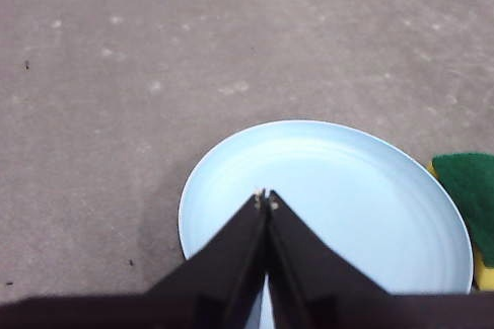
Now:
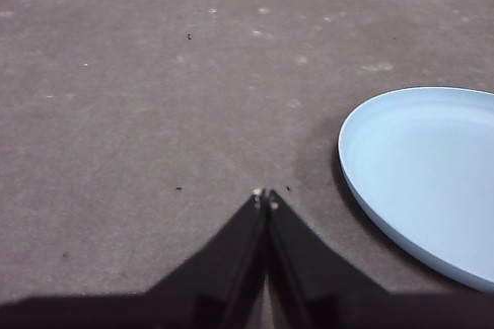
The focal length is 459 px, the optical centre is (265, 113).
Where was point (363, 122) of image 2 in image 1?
[209, 173]
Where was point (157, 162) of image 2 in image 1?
out of view
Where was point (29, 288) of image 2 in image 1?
out of view
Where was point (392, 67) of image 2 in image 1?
[247, 87]
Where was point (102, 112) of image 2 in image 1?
out of view
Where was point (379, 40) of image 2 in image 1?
[237, 52]
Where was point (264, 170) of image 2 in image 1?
[106, 242]
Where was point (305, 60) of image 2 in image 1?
[159, 86]
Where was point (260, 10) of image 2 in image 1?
[112, 20]
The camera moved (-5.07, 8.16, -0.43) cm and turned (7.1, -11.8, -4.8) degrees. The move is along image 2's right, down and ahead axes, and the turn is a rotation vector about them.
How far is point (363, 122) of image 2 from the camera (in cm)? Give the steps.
Same point in image 1: (209, 173)
Lens distortion: small
Without the rotation = (209, 173) rotated by (-7.1, 11.8, 4.8) degrees = (296, 231)
Parallax in y = 231 - 122 = 109 px
Pixels from centre = 231 - 113 = 118 px
Depth = (focal length * move down - pixels from centre * move ahead) / parallax = (459 * 8.16 - 118 * (-0.43)) / 109 = (3745.44 - (-50.74)) / 109 = 3796.18 / 109 = 34.8 cm
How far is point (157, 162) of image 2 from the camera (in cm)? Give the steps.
Same point in image 1: out of view, so can't triangulate
Depth ≈ 32.6 cm
